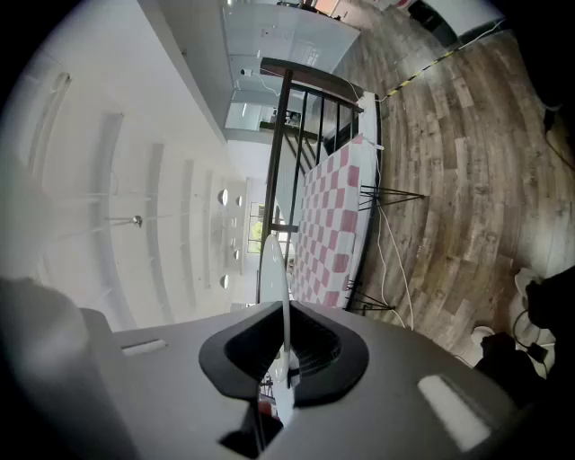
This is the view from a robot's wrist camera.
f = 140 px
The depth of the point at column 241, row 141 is 311.5cm.
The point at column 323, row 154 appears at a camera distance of 258.8cm.
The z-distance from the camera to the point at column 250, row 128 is 328.6cm.
